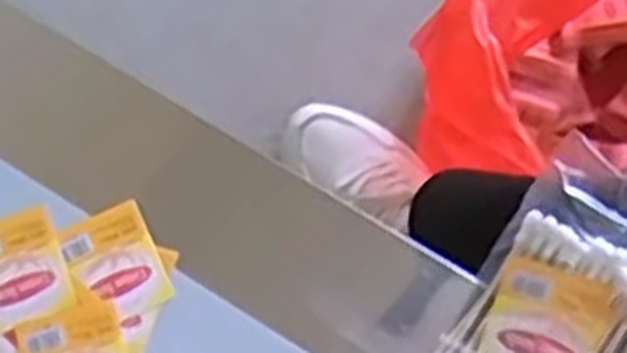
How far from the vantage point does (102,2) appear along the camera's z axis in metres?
0.957

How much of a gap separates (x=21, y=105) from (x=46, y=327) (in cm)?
9.4

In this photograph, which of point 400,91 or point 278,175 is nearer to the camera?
point 278,175

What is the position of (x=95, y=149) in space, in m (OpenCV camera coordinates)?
(-0.087, -0.011, 0.448)

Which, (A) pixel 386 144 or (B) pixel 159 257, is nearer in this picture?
(B) pixel 159 257

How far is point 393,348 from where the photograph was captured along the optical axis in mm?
409

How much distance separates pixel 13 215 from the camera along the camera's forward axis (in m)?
0.437

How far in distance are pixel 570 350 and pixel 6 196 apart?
0.224 metres

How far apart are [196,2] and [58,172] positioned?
21.20 inches

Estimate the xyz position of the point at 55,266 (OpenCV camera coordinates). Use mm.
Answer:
(-99, 35, 430)

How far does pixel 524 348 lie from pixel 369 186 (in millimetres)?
437

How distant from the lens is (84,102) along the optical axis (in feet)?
1.481

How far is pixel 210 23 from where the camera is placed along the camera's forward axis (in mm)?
965

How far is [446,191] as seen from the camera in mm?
703

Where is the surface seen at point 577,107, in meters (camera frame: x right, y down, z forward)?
(0.210, -0.055, 0.881)

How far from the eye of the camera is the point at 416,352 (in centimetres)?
40.6

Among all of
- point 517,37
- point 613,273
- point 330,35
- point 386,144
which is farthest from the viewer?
point 330,35

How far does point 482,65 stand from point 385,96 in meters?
0.221

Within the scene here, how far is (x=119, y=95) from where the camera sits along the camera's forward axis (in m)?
0.448

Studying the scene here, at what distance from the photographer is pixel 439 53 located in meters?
0.749

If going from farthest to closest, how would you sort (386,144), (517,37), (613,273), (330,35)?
(330,35), (386,144), (517,37), (613,273)

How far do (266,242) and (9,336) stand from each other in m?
0.103

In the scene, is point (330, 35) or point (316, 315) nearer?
point (316, 315)
